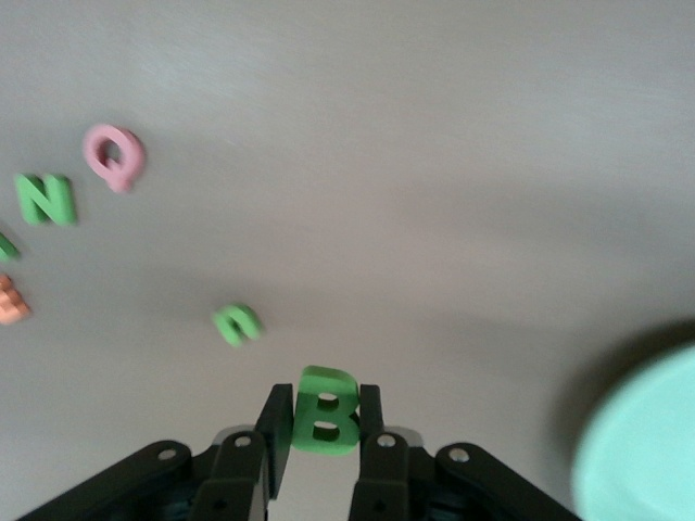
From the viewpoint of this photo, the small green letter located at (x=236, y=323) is 11 inches away.
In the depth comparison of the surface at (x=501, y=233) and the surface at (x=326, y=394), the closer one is the surface at (x=326, y=394).
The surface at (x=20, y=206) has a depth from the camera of 11 inches.
